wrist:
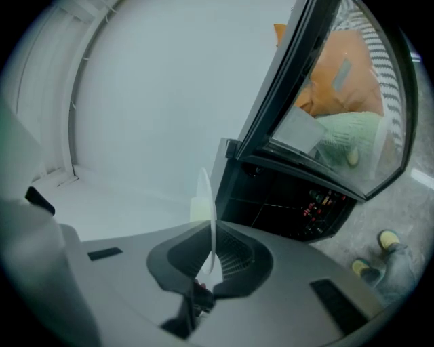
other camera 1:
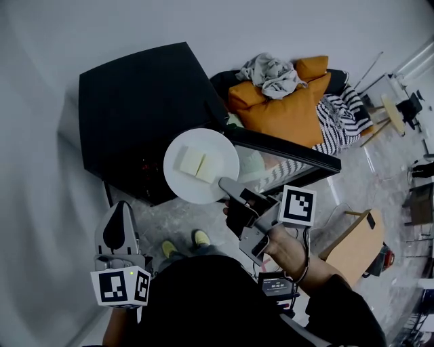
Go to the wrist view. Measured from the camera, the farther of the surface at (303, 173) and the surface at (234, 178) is the surface at (234, 178).
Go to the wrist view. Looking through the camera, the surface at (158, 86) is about 513 mm away.
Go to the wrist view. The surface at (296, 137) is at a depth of 148 mm.
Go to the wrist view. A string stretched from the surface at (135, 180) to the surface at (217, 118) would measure 829 mm.
